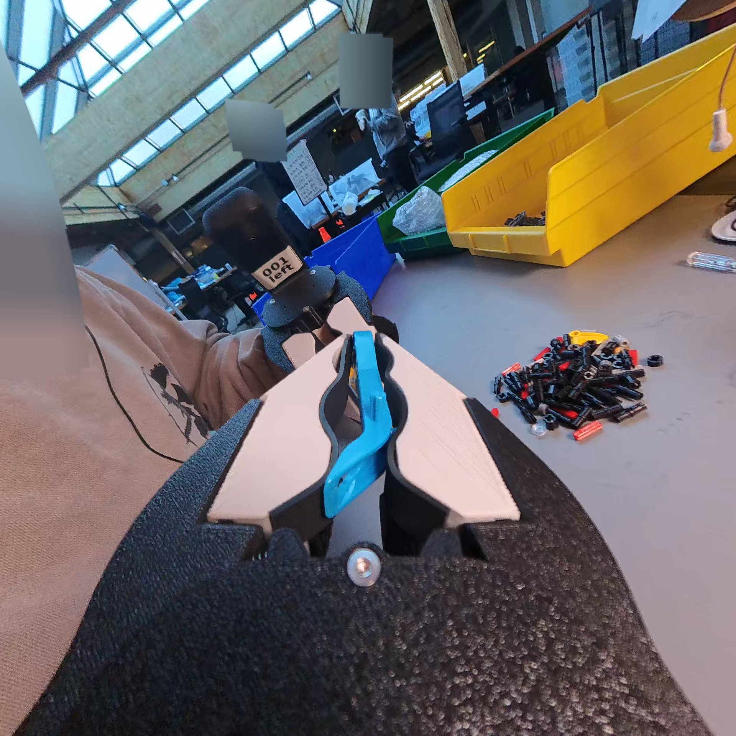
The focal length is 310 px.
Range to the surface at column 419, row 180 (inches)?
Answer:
138.7 in or so.
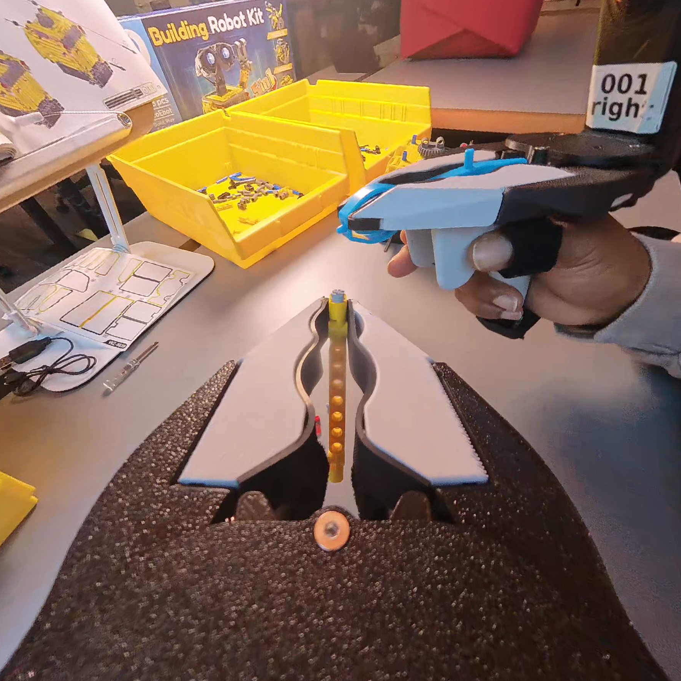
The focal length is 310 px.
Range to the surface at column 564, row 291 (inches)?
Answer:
7.5 in or so.
